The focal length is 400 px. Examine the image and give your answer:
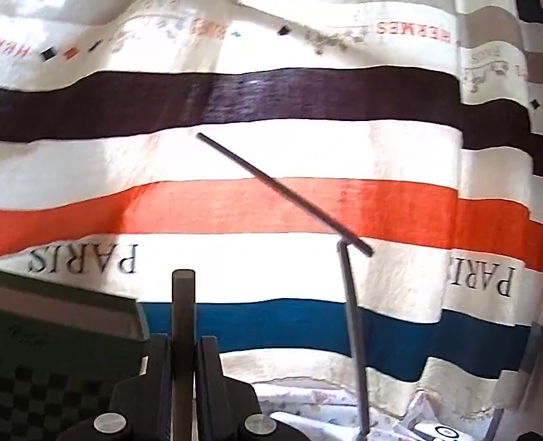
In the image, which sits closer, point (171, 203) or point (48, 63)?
point (48, 63)

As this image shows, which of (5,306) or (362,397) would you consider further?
(362,397)

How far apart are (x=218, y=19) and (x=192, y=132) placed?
0.433ft

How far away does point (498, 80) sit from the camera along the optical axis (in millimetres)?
440

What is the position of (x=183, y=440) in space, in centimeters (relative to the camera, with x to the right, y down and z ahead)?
(-2.5, 7.1, 11.1)

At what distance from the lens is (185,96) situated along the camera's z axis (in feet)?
1.303

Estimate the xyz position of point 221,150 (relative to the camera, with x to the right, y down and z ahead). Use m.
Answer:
(-0.053, -0.076, 0.426)

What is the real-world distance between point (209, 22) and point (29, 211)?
259mm

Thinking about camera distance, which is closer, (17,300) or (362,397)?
(17,300)

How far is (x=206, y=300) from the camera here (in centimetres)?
43.5

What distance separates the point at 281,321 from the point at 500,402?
0.355 m

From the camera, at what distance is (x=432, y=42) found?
1.311 feet

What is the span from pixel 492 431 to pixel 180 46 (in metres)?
0.656

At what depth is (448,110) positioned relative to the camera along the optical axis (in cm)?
39.9

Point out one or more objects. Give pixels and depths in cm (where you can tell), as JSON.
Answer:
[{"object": "striped curtain", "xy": [116, 73], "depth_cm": 30.3}, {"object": "green checkered box", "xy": [36, 362], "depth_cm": 23.5}, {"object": "wooden chopstick", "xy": [182, 304]}]

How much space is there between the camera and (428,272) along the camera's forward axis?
0.393m

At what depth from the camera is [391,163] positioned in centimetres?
41.2

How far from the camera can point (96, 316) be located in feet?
1.204
